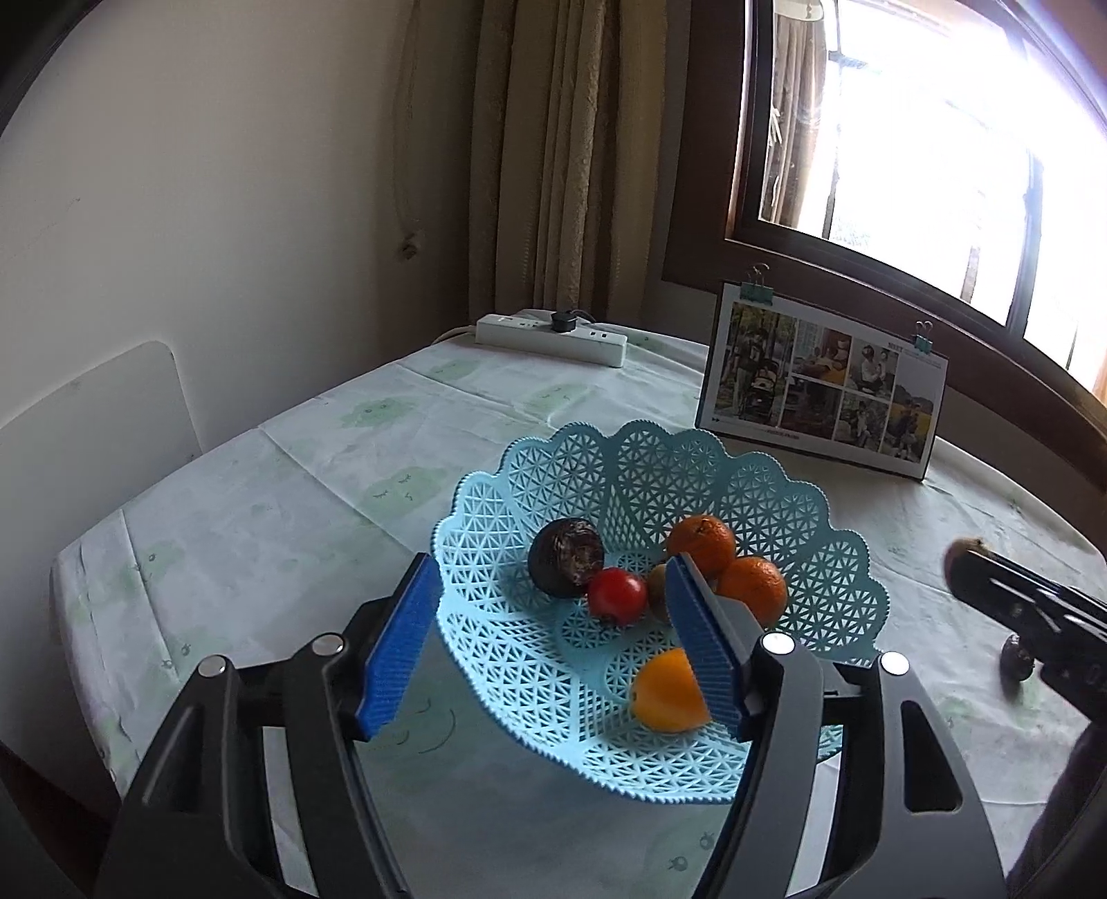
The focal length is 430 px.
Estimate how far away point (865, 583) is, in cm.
16.3
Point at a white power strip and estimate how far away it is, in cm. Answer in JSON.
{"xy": [551, 337], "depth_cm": 49.7}
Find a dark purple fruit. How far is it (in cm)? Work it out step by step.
Position in the image: (564, 557)
Edge pixels: (565, 518), (565, 599)
Span in pixels = 599 - 518 = 81 px
True span ~ 4.0 cm
Depth = focal length * true span / span in pixels = 430 * 4.0 / 81 = 21.2 cm
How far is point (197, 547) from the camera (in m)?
0.204
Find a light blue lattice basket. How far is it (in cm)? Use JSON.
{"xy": [816, 554], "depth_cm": 20.0}
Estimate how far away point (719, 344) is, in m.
0.359
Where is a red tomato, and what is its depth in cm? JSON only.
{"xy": [618, 597], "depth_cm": 18.7}
